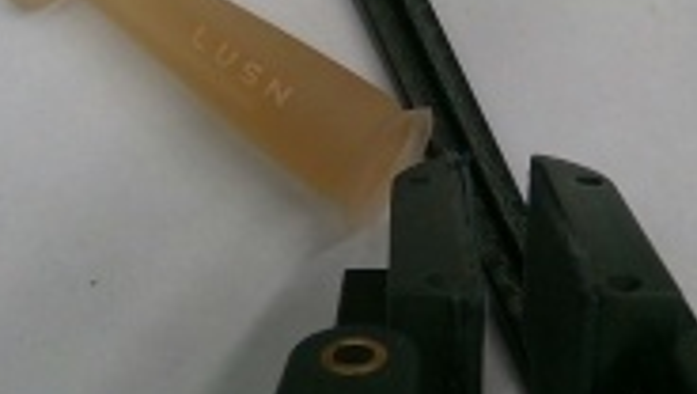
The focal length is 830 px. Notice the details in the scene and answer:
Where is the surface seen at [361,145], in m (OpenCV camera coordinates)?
(0.002, -0.008, 0.122)

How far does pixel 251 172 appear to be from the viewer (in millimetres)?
135

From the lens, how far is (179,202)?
5.27 inches

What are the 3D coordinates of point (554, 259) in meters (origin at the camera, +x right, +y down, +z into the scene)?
(0.021, 0.006, 0.081)

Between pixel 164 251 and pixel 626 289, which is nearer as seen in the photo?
pixel 626 289

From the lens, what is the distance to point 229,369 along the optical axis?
12.3 centimetres

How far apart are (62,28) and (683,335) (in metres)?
0.12

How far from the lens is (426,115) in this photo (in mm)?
124

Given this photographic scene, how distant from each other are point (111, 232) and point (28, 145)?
2.2cm

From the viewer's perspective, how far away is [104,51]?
5.74 inches

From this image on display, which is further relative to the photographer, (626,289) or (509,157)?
(509,157)

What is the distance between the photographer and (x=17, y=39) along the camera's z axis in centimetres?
14.8

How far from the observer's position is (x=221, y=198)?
13.4cm

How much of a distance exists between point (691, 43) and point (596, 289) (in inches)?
3.44

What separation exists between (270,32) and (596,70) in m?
0.06

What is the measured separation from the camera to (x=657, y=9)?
0.473 ft

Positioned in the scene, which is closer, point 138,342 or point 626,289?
point 626,289

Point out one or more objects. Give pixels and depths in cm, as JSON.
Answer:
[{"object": "translucent amber spoon", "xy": [195, 51], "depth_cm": 13.1}]
